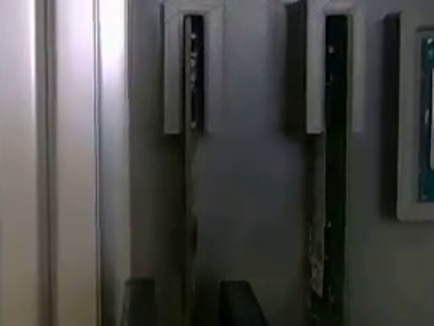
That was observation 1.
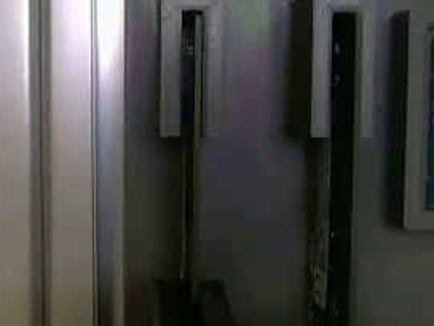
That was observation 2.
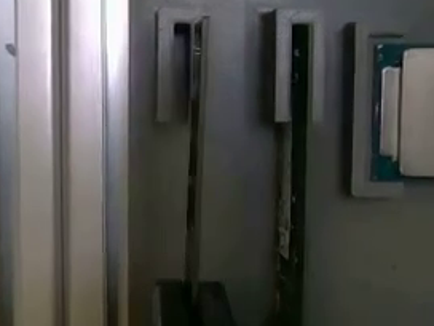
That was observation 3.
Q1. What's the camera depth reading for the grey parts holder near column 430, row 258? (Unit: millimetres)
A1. about 233 millimeters

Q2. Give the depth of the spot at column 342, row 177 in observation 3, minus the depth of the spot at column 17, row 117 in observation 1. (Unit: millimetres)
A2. 42 millimeters

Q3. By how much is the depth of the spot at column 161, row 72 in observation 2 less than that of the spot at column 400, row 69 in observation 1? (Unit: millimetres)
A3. 26 millimeters

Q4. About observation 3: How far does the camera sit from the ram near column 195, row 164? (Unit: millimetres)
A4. about 218 millimeters

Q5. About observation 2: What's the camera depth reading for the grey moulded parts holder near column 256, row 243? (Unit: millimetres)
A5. about 181 millimeters

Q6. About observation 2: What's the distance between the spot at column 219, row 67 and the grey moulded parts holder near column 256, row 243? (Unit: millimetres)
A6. about 54 millimeters

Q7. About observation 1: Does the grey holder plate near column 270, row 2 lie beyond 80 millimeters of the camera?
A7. yes

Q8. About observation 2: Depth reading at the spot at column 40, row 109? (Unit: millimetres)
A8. about 176 millimeters

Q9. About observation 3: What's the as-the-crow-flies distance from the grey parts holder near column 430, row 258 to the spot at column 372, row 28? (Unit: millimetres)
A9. about 84 millimeters

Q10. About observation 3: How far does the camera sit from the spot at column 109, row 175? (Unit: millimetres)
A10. about 223 millimeters

